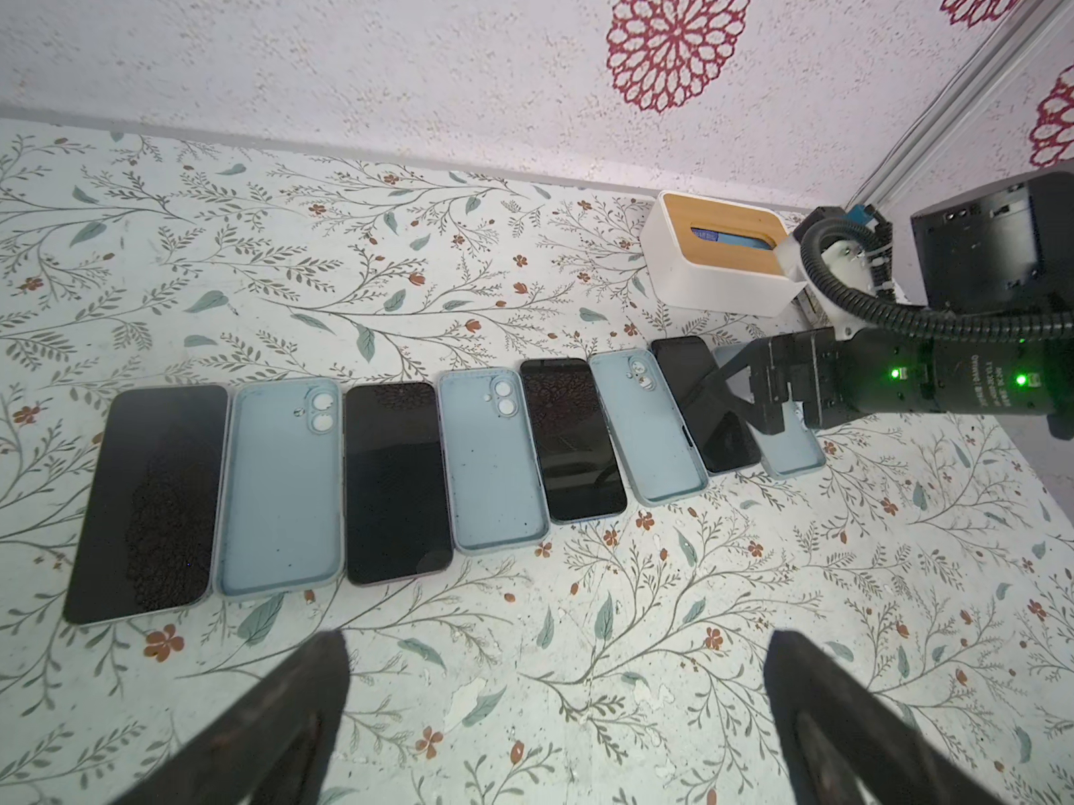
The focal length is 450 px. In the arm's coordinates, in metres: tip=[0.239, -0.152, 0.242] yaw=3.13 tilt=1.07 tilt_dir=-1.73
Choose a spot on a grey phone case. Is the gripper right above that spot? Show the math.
Grey phone case: pixel (279, 521)
Where the gripper would land: (466, 696)
Gap right in the picture ≈ -0.137 m
Gap up in the picture ≈ 0.095 m
Picture right, in the arm's axes = (cos(yaw), sin(yaw)) = (cos(3.13), sin(3.13)) = (-1.000, 0.012)
Picture up, in the arm's axes = (-sin(yaw), cos(yaw)) = (-0.012, -1.000)
Move = gap right × picture right + gap up × picture up = -0.137 × (-1.000, 0.012) + 0.095 × (-0.012, -1.000) = (0.136, -0.097) m
Target = tip + move = (0.239, -0.152) + (0.136, -0.097) = (0.375, -0.249) m
Length of the move = √(0.136² + (-0.097)²) = 0.167 m
Lined up (within 0.02 m)? 0.167 ≥ 0.02, so no
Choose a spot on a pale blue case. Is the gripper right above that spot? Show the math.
Pale blue case: pixel (664, 467)
Where the gripper would land: (466, 696)
Gap right in the picture ≈ 0.158 m
Gap up in the picture ≈ 0.167 m
Picture right, in the arm's axes = (cos(yaw), sin(yaw)) = (cos(3.13), sin(3.13)) = (-1.000, 0.012)
Picture up, in the arm's axes = (-sin(yaw), cos(yaw)) = (-0.012, -1.000)
Move = gap right × picture right + gap up × picture up = 0.158 × (-1.000, 0.012) + 0.167 × (-0.012, -1.000) = (-0.160, -0.165) m
Target = tip + move = (0.239, -0.152) + (-0.160, -0.165) = (0.079, -0.317) m
Length of the move = √((-0.160)² + (-0.165)²) = 0.230 m
Lined up (within 0.02 m)? 0.230 ≥ 0.02, so no
